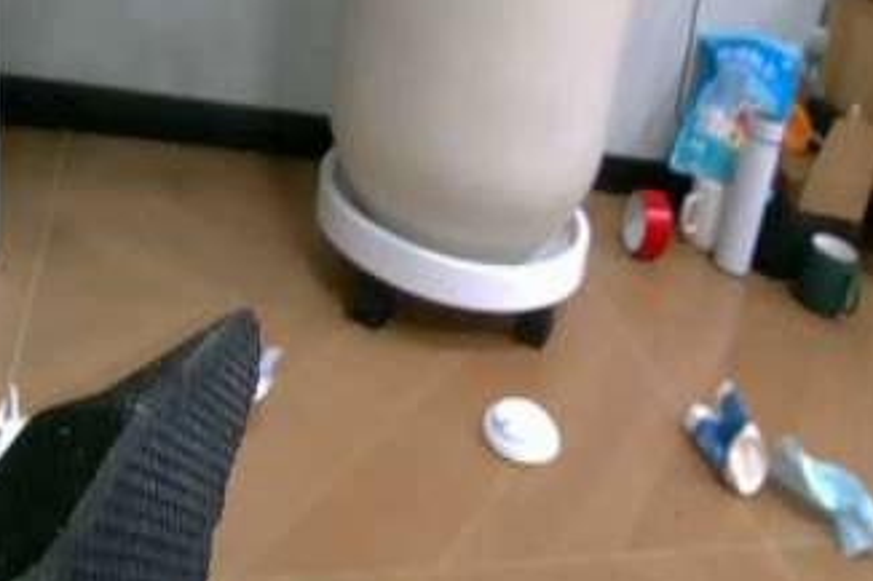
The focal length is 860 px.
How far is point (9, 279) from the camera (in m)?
1.040
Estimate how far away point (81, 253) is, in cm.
112.5
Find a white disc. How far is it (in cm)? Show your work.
Pixel: (523, 435)
Edges: (483, 431), (561, 431)
Apparent size = 561 − 483 = 78 px
Actual size ≈ 9.6 cm
Distance from the camera = focal length × actual size ÷ apparent size = 860 × 9.6 ÷ 78 = 105.8 cm
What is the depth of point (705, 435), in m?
1.119
